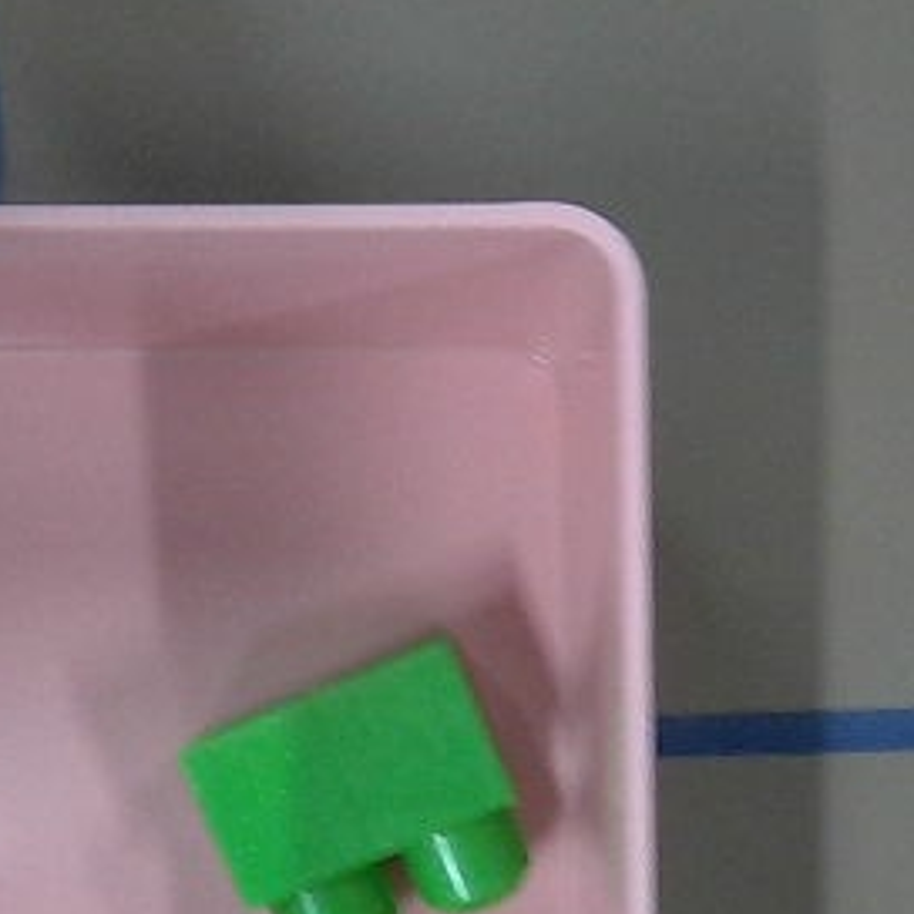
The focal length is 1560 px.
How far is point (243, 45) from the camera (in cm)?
35.1
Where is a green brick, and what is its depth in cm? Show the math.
Location: (361, 774)
Edge pixels: (229, 869), (499, 756)
Size in the image = √((499 - 229)² + (869 - 756)²) = 293 px
Actual size ≈ 6.2 cm
Distance = focal length · actual size / size in the image = 1560 · 6.2 / 293 = 33.0 cm
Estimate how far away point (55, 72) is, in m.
0.351
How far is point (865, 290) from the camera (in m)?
0.355
